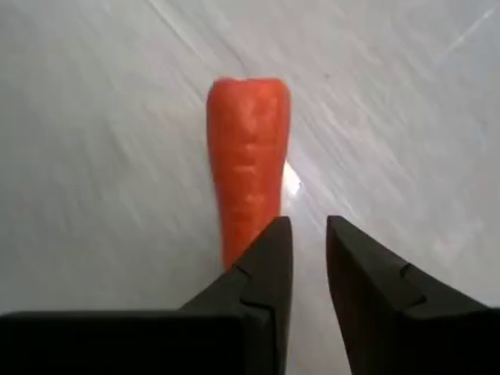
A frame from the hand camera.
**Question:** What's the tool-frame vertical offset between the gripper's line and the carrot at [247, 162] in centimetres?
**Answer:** up: 0.3 cm

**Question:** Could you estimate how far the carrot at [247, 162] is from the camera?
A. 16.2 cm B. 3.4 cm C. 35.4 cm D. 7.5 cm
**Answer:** A. 16.2 cm

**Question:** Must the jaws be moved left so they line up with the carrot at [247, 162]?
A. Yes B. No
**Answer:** A. Yes

